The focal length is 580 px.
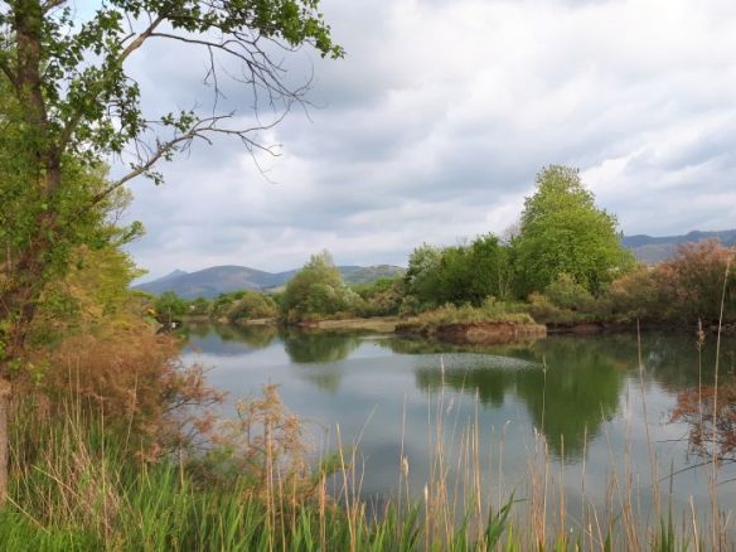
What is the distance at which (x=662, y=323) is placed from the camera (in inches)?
1372

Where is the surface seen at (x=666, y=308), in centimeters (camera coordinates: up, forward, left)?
(-187, 3359, -1732)

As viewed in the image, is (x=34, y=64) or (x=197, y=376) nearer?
(x=34, y=64)

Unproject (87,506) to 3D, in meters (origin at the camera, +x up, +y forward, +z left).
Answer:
(-1.48, 3.68, 1.80)

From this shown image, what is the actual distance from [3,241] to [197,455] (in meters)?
4.42

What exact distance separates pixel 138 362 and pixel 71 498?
3533 millimetres

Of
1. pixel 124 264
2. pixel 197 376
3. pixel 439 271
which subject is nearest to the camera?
pixel 197 376

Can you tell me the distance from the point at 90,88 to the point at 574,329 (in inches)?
1429

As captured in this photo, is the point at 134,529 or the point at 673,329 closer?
the point at 134,529

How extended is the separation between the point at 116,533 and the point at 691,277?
34.3 meters

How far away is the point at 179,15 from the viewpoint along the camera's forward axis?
460 centimetres

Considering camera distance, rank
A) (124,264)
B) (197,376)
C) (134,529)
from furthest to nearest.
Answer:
(124,264) > (197,376) > (134,529)

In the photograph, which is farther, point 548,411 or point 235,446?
point 548,411

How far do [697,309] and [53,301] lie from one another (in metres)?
34.1

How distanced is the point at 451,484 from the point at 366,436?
3303 millimetres

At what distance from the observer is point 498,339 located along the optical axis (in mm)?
33536

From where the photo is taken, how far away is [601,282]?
39.6 metres

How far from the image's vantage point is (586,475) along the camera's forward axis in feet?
30.1

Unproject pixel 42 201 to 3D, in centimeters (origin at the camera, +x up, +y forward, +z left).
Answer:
(50, 383, 218)

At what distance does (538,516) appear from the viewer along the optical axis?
3178mm

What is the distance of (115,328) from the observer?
17589 mm

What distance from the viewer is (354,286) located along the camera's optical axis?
77612mm

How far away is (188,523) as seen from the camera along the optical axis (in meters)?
4.15
